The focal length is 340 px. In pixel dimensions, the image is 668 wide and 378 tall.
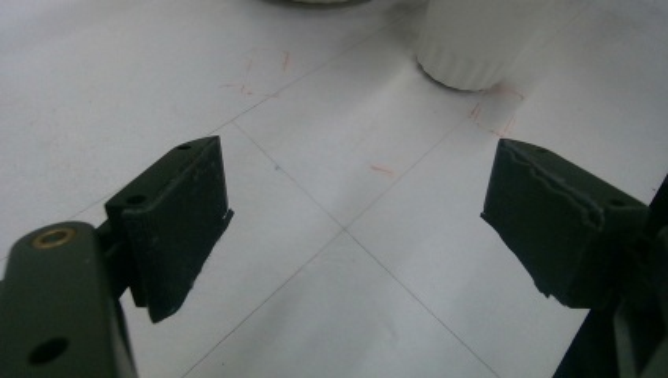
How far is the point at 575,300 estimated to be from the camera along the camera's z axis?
0.070 m

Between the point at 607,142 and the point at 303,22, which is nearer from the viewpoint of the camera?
the point at 607,142

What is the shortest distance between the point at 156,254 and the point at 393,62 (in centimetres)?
20.7

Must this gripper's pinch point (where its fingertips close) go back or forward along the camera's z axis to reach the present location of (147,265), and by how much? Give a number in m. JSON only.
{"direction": "back", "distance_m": 0.035}

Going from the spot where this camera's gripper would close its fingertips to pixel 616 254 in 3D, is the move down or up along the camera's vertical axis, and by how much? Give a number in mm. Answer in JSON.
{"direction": "down", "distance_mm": 17}

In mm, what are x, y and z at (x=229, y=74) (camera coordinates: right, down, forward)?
(-66, -72, 216)

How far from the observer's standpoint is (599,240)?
6.4 centimetres

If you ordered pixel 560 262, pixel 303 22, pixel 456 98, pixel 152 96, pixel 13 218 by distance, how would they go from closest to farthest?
pixel 560 262 < pixel 13 218 < pixel 152 96 < pixel 456 98 < pixel 303 22

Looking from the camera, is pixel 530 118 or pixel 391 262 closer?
pixel 391 262

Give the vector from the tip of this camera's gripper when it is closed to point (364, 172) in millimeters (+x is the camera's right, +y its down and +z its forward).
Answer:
(12, -5, 80)

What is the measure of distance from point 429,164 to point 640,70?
19.9cm

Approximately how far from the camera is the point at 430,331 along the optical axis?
149 millimetres

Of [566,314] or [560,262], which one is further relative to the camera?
[566,314]

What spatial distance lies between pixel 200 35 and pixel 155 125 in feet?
0.267

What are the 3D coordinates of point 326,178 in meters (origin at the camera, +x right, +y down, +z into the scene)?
(-0.004, -0.006, 0.184)

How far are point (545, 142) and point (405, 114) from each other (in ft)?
0.289

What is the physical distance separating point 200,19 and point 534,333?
275 millimetres

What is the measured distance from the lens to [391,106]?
0.705 feet

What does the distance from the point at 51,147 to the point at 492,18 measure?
24.0 cm

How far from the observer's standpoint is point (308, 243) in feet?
0.538

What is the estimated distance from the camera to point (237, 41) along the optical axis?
0.232 metres

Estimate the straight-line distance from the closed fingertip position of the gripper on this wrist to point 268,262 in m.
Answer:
0.072

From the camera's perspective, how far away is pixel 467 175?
0.631 ft

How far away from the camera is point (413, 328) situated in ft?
0.488

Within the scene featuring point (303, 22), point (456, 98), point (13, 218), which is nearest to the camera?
point (13, 218)

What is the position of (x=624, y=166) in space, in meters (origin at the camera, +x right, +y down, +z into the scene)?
(0.176, -0.014, 0.206)

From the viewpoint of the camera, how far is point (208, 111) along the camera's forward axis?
20.0 cm
